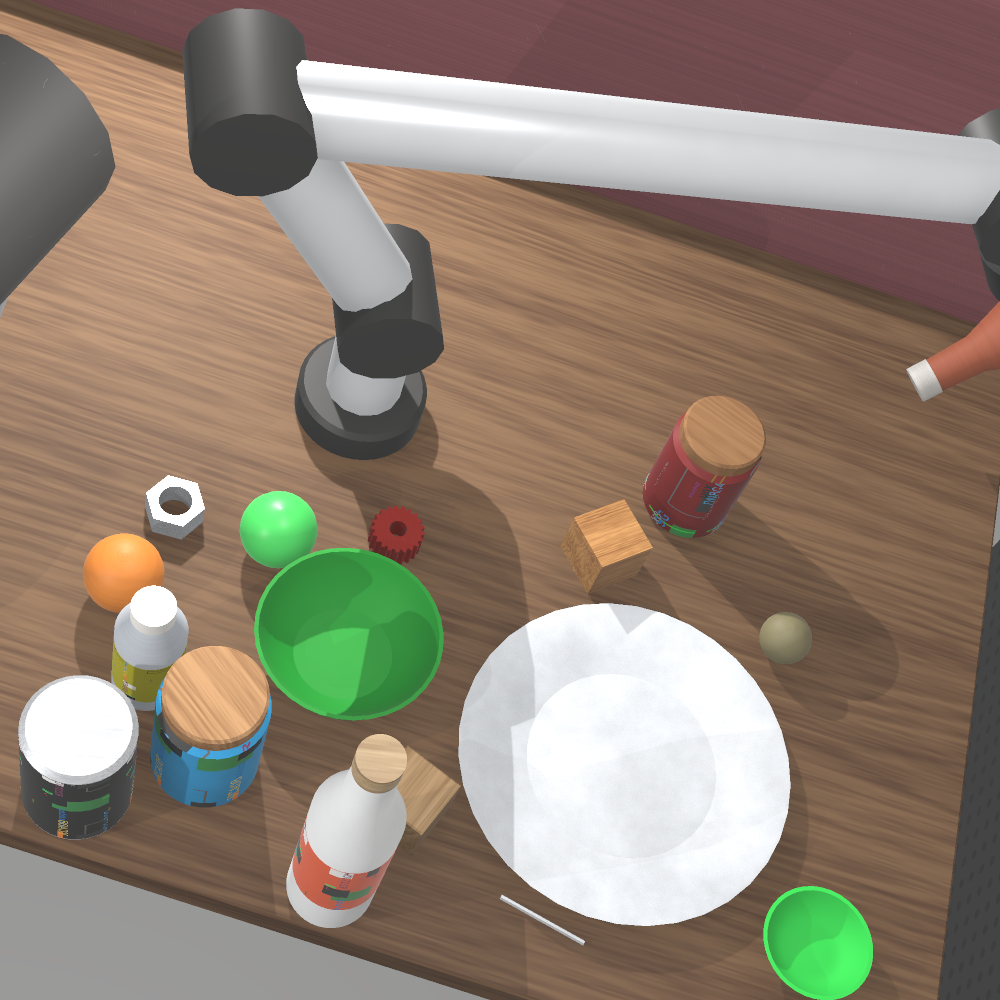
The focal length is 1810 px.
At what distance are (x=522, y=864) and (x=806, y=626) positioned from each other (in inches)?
11.53

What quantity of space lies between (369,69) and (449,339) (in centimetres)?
39.1

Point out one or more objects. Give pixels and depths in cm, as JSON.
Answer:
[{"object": "nut", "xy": [178, 493], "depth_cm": 134.9}, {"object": "can", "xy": [77, 756], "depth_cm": 112.9}]

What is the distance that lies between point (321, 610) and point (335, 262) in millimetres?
268

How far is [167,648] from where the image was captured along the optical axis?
3.941 feet

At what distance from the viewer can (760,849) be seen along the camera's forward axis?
129.8cm

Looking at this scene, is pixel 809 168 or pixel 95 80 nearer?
pixel 809 168

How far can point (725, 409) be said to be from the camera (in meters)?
1.37

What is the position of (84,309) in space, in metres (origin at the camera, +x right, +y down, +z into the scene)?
(-0.326, -0.150, 1.425)

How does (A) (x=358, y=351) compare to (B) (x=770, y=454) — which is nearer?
(A) (x=358, y=351)

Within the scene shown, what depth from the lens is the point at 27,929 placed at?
196.0cm

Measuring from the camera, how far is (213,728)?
1.15m

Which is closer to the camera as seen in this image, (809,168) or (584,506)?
(809,168)

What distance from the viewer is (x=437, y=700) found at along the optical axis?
52.00 inches

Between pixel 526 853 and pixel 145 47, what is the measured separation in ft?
2.56

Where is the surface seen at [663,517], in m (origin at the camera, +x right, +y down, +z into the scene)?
(0.128, 0.014, 1.418)

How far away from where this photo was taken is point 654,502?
4.653 ft

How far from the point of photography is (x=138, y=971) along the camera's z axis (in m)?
1.96
